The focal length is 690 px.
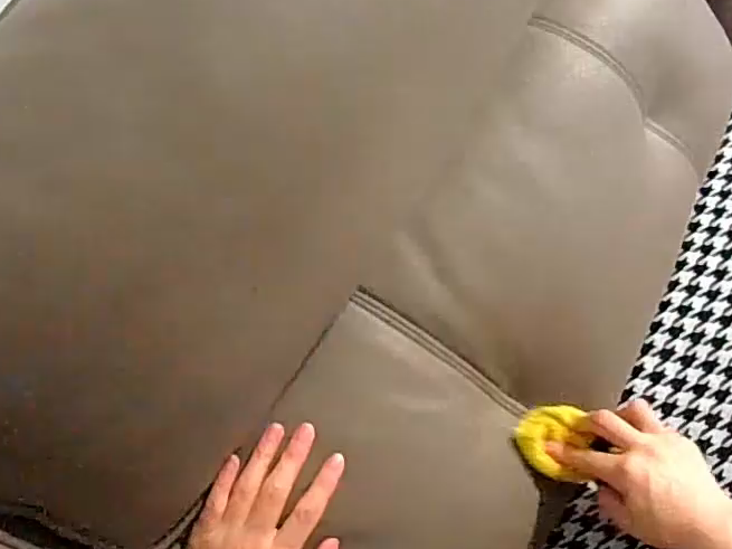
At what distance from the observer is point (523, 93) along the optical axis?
20.76 inches

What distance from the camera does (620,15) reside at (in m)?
0.590

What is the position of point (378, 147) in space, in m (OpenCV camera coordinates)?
(0.008, -0.088, 0.473)

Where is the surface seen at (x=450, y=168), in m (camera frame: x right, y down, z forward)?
(0.062, -0.079, 0.504)

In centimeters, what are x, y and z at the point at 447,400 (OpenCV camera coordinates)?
(6.2, 9.6, 51.6)

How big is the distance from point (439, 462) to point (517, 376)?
0.092 metres

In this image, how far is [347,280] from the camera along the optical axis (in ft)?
1.572

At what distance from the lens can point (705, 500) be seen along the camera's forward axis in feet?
1.414

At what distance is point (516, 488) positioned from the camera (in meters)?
0.531

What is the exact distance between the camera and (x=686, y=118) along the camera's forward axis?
0.618 m

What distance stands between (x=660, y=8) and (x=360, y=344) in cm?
45.7

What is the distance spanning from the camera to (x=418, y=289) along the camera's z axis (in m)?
0.502

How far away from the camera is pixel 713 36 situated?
2.175 feet

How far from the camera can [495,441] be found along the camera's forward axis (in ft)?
1.720
